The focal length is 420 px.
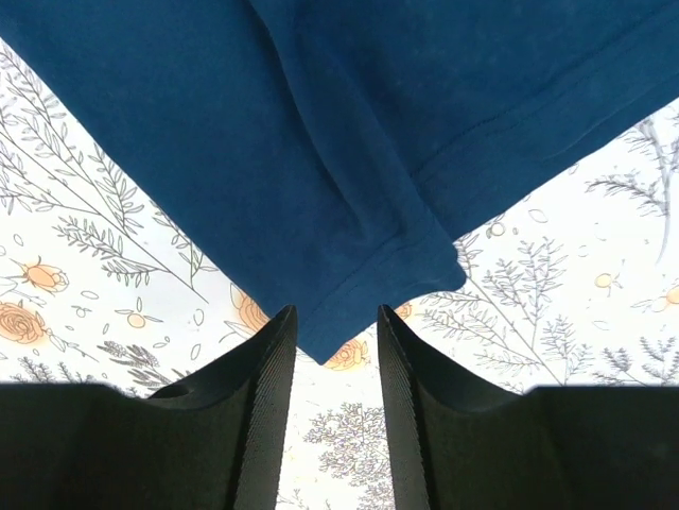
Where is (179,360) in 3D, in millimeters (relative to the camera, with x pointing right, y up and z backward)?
(-89, -56, -231)

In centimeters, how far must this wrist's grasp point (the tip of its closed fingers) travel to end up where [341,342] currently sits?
7.7

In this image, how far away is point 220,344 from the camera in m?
0.226

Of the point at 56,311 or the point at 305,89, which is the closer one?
the point at 305,89

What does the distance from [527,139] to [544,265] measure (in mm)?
65

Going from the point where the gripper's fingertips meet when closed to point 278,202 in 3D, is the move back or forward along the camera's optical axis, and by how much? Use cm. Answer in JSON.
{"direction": "forward", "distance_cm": 3.7}

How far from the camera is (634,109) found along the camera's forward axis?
0.537 feet

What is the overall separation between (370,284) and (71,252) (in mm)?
144

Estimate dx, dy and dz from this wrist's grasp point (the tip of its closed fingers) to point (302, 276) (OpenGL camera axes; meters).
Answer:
(-0.017, 0.011, -0.055)

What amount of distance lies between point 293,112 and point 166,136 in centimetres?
5.3

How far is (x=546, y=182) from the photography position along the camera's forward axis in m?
0.180

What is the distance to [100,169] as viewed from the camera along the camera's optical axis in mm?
176

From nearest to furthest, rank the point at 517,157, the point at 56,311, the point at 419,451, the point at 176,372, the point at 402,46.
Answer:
1. the point at 419,451
2. the point at 402,46
3. the point at 517,157
4. the point at 56,311
5. the point at 176,372

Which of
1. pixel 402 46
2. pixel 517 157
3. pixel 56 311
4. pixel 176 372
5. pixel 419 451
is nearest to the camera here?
pixel 419 451

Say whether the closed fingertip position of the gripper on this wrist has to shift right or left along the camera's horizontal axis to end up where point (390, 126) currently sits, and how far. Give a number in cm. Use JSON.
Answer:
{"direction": "right", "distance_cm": 2.2}

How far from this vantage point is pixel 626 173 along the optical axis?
17.8 cm

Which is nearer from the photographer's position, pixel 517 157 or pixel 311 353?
pixel 517 157

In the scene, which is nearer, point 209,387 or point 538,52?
point 209,387

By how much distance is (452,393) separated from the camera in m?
0.073

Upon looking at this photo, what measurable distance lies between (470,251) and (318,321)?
0.272 feet

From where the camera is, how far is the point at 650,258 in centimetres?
19.9

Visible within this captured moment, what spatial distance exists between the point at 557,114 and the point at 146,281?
7.80 inches

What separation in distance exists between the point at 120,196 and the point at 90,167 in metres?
0.016

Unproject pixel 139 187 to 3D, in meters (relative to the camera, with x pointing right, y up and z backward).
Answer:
(-0.087, 0.031, -0.180)

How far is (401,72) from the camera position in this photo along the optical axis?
157 mm

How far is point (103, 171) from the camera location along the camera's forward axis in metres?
0.177

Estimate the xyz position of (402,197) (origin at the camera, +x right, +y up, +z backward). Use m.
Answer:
(0.027, 0.027, -0.180)
